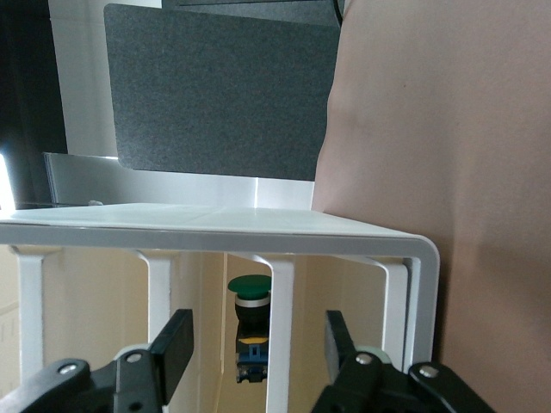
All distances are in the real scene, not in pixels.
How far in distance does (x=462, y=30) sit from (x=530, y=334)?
16.2 centimetres

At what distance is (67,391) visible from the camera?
0.10 metres

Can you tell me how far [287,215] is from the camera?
1.141 ft

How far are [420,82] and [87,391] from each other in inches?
10.03

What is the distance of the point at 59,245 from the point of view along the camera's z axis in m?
0.17

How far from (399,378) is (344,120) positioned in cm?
37.5

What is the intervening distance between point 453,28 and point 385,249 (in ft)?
0.46

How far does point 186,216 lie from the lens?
249 mm

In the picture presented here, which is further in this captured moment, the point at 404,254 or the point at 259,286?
the point at 259,286

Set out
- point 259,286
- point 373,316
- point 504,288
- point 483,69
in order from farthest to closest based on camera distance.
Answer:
point 259,286
point 373,316
point 483,69
point 504,288

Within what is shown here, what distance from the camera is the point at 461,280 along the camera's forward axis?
0.18 meters

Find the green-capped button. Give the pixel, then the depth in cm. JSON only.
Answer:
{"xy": [248, 318], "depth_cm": 25.5}

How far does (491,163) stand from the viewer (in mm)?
158

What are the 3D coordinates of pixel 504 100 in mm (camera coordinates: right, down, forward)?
(104, -51, 153)

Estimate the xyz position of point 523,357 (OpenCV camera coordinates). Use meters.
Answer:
(0.098, 0.059, 0.132)

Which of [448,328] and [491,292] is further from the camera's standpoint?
[448,328]

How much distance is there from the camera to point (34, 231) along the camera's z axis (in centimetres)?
16.8

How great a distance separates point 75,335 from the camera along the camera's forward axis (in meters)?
0.21
